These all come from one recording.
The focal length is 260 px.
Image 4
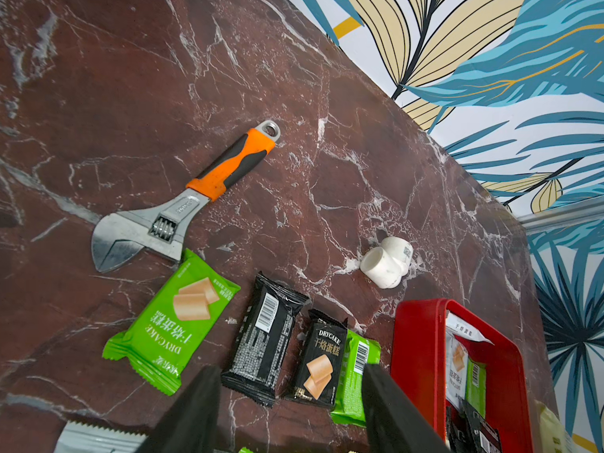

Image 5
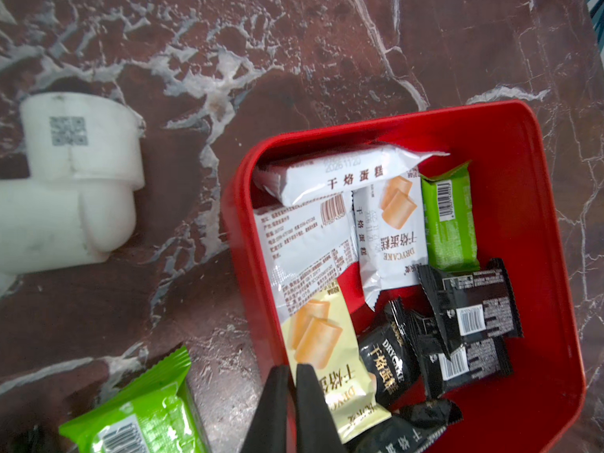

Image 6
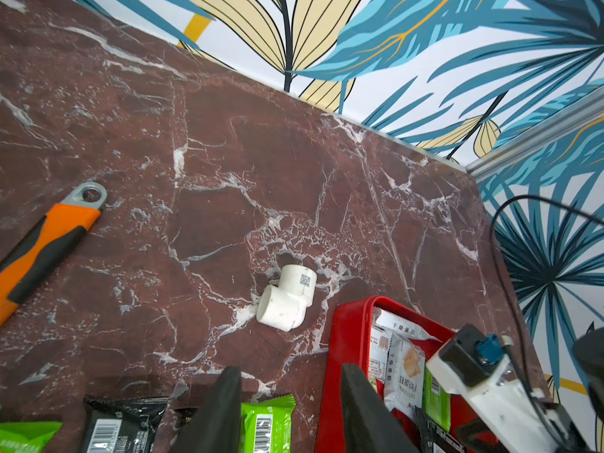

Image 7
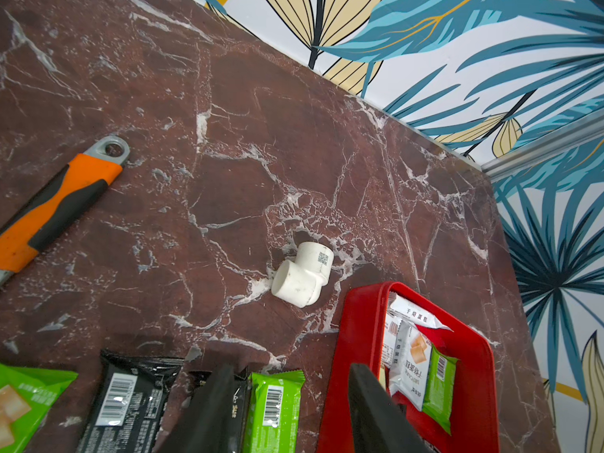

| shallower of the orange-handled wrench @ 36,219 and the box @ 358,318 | the orange-handled wrench |
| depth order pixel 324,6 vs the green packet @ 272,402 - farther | pixel 324,6 |
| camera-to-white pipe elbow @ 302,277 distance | 24 centimetres |
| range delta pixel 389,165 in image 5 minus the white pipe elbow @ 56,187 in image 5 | 4 centimetres |
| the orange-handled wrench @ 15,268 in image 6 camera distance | 17 centimetres |
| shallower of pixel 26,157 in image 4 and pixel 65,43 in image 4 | pixel 26,157 in image 4 |
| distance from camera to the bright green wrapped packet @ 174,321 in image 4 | 18 centimetres |
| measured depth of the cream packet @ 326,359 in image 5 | 13 centimetres |
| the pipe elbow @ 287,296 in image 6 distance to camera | 25 centimetres |
